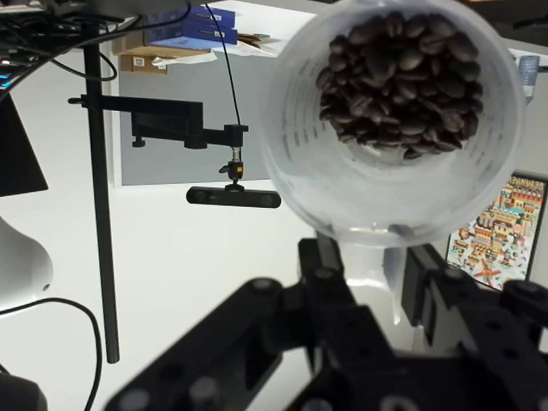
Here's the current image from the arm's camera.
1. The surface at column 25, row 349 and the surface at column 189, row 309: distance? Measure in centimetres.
73.2
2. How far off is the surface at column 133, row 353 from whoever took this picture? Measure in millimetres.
2099
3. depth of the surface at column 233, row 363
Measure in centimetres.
9.8
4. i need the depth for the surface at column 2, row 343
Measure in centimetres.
173.9
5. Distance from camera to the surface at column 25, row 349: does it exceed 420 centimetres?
No.
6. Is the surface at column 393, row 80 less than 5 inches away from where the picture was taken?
No.
